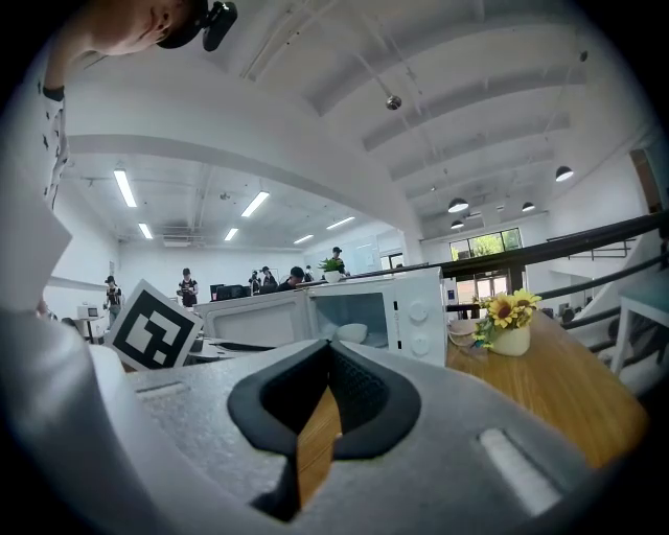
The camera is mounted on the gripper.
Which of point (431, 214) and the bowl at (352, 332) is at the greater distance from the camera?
Point (431, 214) is the more distant one.
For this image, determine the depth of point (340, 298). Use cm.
73.0 centimeters or so.
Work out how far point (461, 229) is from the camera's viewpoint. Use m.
About 4.618 meters.
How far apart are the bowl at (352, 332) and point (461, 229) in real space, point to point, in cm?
The distance is about 625.9 centimeters.
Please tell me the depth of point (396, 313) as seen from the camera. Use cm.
36.7 centimeters, roughly.
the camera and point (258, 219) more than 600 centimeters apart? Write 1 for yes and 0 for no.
0
